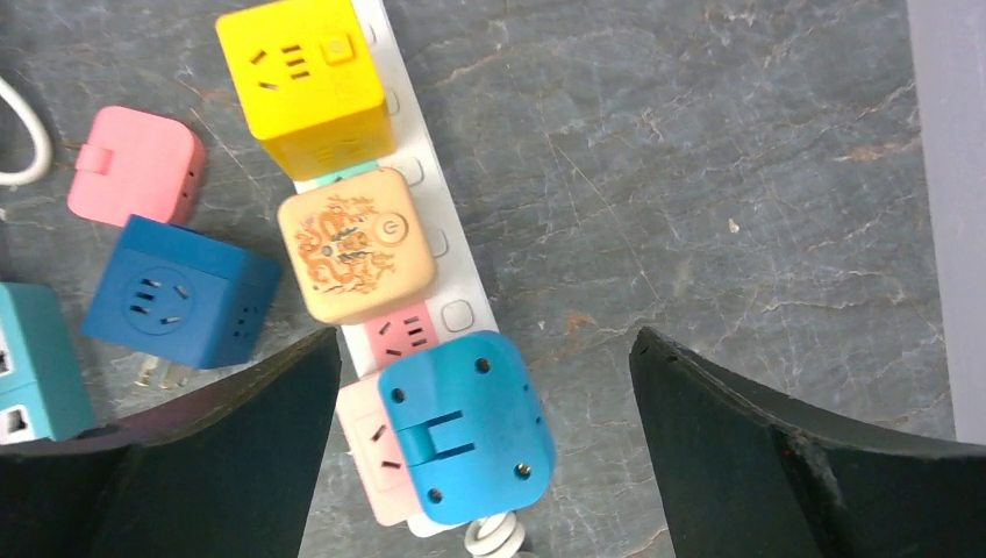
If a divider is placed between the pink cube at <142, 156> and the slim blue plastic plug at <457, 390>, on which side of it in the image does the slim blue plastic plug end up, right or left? right
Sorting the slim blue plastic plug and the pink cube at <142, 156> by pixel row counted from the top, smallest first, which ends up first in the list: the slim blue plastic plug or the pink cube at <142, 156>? the pink cube
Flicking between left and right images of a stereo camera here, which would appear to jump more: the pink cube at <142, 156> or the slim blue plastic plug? the slim blue plastic plug
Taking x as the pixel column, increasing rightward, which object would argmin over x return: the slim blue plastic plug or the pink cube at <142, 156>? the pink cube
